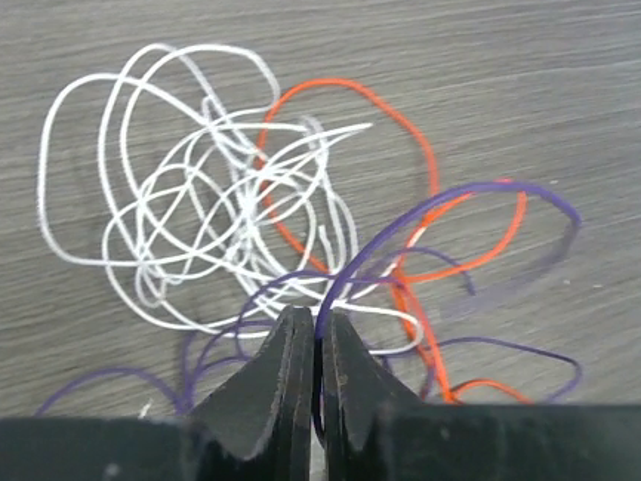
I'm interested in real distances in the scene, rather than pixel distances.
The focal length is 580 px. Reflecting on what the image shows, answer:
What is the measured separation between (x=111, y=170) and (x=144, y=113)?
0.03 metres

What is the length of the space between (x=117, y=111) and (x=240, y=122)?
0.06 m

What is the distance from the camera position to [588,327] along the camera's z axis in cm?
31.8

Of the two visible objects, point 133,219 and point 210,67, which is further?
point 210,67

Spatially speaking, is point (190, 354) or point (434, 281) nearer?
point (190, 354)

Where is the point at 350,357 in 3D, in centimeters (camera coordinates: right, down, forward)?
(0.5, 2.2, 10.7)

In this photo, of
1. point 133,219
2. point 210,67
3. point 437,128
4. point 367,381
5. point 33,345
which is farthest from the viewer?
point 437,128

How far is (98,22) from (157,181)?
0.08 meters

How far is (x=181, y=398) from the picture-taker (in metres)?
0.25

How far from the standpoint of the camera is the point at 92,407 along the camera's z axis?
0.23 m

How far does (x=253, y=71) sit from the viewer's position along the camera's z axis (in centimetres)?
28.8

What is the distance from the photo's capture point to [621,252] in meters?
0.34

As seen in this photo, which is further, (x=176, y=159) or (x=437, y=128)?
(x=437, y=128)

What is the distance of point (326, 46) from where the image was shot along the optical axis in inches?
11.95

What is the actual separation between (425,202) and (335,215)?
50 mm

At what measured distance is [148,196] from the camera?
253 millimetres

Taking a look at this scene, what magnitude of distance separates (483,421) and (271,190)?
9.79 inches

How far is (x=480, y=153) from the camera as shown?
0.32 meters

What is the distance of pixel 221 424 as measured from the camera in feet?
0.25

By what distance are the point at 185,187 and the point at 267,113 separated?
5.7 centimetres

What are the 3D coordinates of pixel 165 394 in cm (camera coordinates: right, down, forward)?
(-6.6, 6.5, 24.5)

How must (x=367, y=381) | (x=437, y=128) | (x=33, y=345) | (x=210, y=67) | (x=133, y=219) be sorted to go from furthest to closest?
(x=437, y=128) → (x=210, y=67) → (x=133, y=219) → (x=33, y=345) → (x=367, y=381)

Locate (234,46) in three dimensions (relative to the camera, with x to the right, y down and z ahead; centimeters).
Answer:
(-4.2, -9.5, 28.8)
